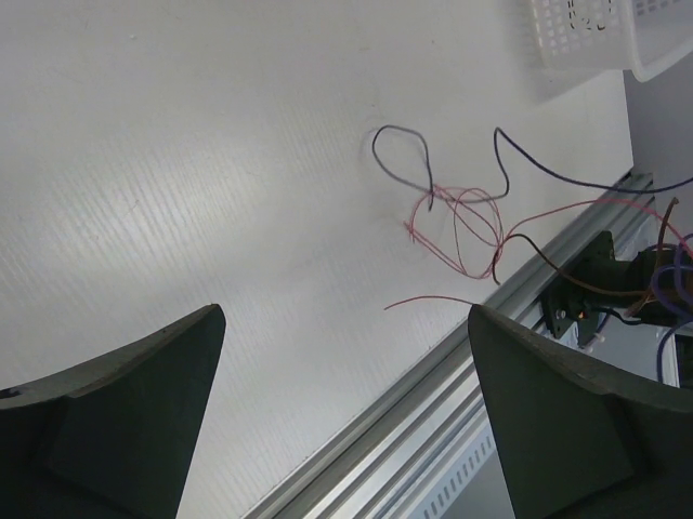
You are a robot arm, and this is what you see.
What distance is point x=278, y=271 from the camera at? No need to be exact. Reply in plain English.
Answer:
Looks like 30 centimeters.
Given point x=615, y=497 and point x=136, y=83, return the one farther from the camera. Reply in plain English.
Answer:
That's point x=136, y=83.
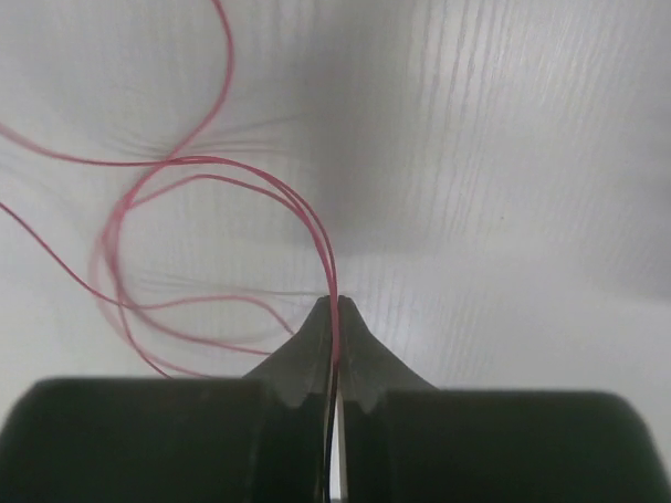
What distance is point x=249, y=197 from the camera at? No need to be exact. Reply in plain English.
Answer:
Looks like 17 centimeters.
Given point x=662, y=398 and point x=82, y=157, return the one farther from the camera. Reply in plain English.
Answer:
That's point x=662, y=398.
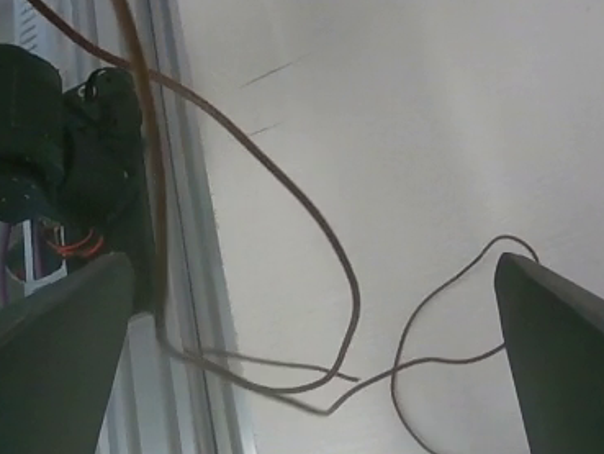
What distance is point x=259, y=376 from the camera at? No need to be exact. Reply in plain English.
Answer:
Looks like 39 centimeters.
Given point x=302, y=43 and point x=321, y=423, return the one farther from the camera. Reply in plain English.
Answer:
That's point x=302, y=43.
